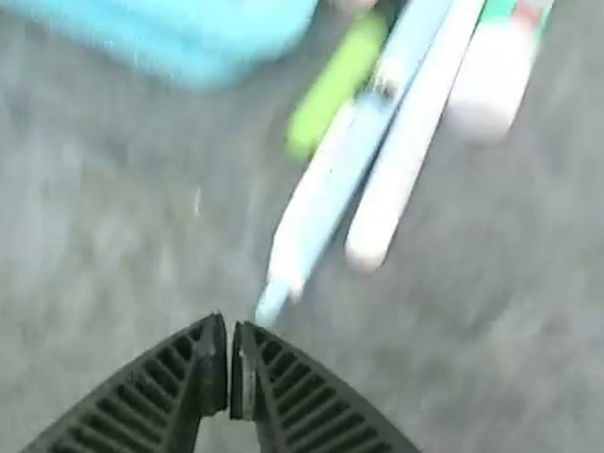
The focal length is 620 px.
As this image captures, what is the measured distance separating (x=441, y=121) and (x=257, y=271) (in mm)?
73

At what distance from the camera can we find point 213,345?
0.386 ft

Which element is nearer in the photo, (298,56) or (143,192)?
(143,192)

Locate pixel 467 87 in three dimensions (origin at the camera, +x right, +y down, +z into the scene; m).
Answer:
(0.048, -0.041, 0.184)

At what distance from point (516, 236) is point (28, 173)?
0.440 feet

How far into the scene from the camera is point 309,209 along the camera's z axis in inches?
6.21

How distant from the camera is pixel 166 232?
15.5cm

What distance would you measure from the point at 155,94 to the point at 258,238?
47 millimetres

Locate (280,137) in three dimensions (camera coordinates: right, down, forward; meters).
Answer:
(-0.006, -0.024, 0.170)

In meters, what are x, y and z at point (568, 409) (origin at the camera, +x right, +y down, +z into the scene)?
(0.073, 0.051, 0.173)

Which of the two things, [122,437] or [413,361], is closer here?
[122,437]

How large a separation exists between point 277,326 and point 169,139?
0.185 ft

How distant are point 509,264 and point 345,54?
76mm

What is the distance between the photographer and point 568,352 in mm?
178

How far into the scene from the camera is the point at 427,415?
162 millimetres

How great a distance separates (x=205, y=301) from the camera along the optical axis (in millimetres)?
154

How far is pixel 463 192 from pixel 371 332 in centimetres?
5.0

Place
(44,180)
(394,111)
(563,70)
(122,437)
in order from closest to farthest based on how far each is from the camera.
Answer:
(122,437), (44,180), (394,111), (563,70)

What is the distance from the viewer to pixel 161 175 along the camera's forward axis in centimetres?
15.9

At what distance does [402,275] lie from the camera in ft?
0.556

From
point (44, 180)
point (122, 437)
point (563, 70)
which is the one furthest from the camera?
point (563, 70)

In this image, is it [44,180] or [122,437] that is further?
[44,180]

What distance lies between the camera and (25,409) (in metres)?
0.137
